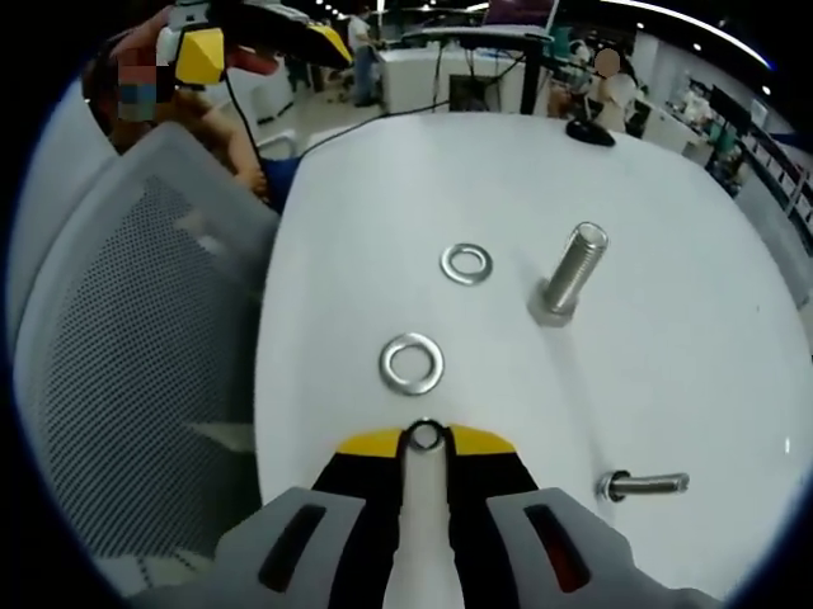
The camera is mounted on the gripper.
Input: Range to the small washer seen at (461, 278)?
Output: approximately 17.7 centimetres
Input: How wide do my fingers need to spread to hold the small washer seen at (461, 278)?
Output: approximately 3.6 centimetres
